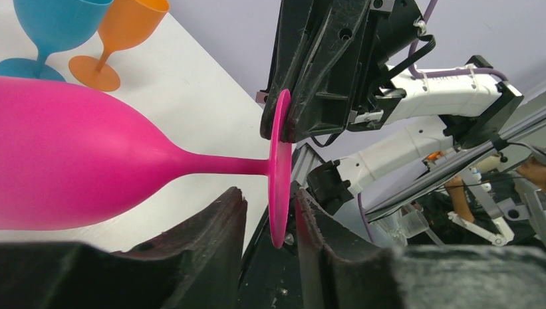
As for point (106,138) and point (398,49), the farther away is point (398,49).
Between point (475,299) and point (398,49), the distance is 282mm.
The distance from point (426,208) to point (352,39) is 1516mm.
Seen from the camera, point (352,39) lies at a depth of 182mm.
